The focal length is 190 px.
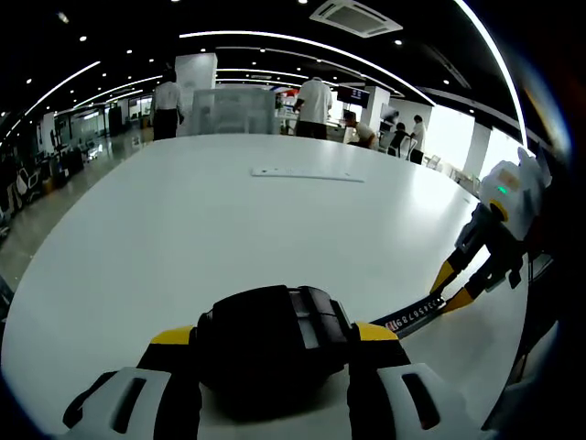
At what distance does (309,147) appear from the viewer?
0.740m

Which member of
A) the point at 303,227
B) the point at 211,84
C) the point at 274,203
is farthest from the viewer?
the point at 211,84

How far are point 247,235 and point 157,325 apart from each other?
0.153 metres

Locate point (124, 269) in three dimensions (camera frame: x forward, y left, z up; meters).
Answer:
(0.166, 0.182, -0.041)

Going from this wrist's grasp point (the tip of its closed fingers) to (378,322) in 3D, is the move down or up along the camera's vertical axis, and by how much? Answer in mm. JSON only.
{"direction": "down", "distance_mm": 24}

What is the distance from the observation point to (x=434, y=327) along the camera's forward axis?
149mm

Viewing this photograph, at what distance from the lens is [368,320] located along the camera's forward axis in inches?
6.36

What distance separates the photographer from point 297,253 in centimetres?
22.7

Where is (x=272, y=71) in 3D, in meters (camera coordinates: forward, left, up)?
(4.775, 0.327, 5.362)

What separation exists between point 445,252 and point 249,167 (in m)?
0.469

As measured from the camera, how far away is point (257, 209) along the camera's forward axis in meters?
0.294

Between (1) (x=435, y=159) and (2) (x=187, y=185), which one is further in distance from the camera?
(1) (x=435, y=159)

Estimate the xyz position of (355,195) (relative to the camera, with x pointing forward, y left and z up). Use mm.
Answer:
(392, -158, 80)

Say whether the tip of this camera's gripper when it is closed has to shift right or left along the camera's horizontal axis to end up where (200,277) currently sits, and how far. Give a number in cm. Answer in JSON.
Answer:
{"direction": "left", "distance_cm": 8.6}

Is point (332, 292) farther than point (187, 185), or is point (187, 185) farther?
point (187, 185)

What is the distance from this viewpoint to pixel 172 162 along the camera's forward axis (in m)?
0.451

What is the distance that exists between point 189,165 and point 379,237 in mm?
456

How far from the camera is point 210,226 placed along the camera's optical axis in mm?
247

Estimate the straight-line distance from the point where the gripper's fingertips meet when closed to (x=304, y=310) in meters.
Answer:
0.048

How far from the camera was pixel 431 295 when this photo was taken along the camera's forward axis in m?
0.175

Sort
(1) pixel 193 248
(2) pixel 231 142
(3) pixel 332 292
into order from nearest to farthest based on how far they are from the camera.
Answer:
(3) pixel 332 292 → (1) pixel 193 248 → (2) pixel 231 142

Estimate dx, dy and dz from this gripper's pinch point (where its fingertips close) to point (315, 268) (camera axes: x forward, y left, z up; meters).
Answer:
(0.096, -0.033, 0.020)

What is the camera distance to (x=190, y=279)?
0.581ft

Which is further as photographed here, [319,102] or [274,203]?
[319,102]

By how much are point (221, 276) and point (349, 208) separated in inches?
10.01

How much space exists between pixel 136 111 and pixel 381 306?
6.672 metres

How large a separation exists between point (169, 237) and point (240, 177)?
0.219 meters
